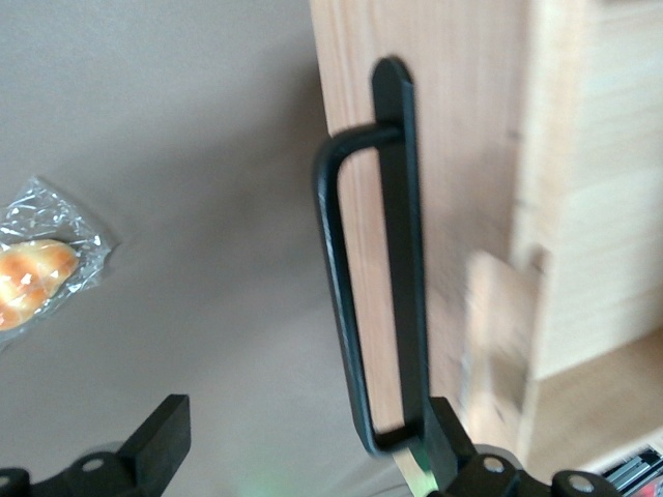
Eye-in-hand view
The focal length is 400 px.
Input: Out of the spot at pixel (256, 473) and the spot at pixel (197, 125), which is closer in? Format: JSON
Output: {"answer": "spot at pixel (197, 125)"}
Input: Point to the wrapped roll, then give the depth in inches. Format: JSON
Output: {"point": [36, 275], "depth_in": 12.4}
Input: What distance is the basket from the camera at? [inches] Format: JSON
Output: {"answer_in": null}
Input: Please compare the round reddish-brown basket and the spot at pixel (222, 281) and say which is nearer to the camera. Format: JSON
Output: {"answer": null}
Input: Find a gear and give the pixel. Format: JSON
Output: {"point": null}
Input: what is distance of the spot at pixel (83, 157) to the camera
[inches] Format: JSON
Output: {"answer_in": 12.5}
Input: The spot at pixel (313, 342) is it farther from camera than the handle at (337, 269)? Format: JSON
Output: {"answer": true}
